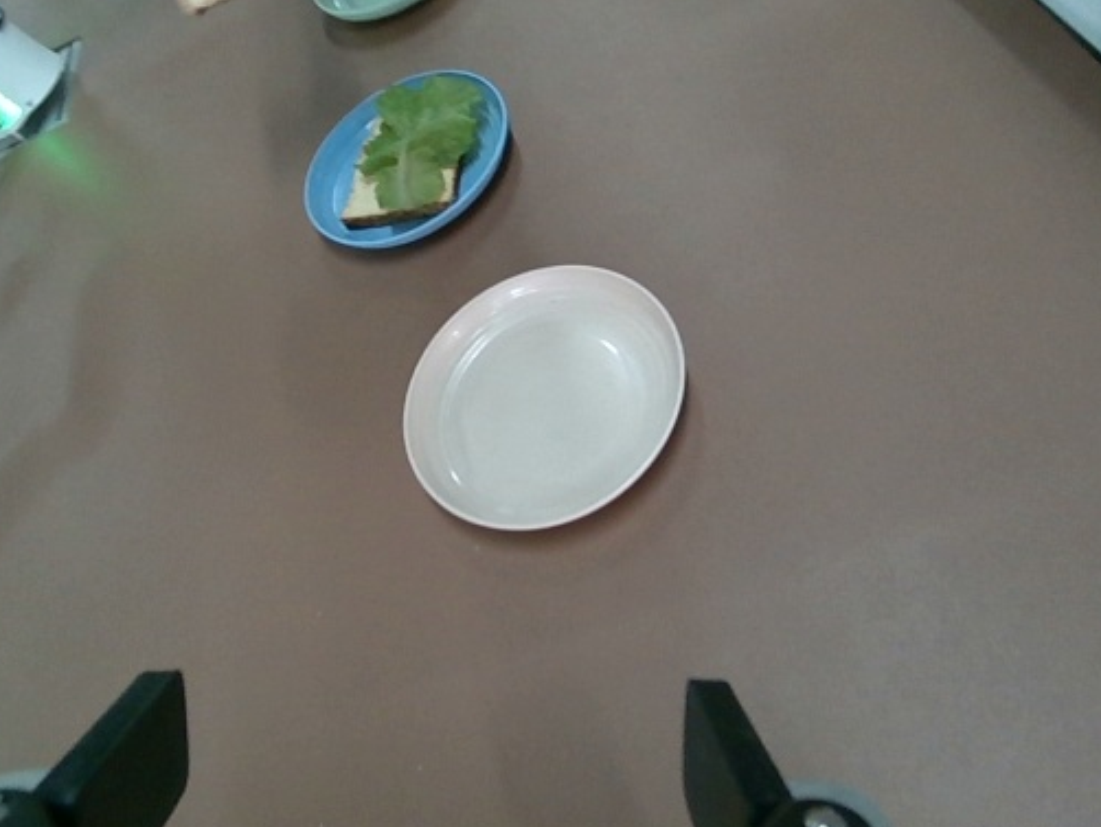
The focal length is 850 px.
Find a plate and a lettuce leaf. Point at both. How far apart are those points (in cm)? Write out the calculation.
Plate: pixel (545, 395), depth: about 57.9 cm
Lettuce leaf: pixel (428, 130), depth: about 72.4 cm
Difference in the image plane: about 24.3 cm
Depth difference = 72.4 - 57.9 = 14.5 cm
Total distance = sqrt(difference in the image plane^2 + depth difference^2) = sqrt(24.3^2 + 14.5^2) = 28.3 cm
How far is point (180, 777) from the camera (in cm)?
14.6
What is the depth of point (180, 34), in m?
1.075
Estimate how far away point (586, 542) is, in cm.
52.1
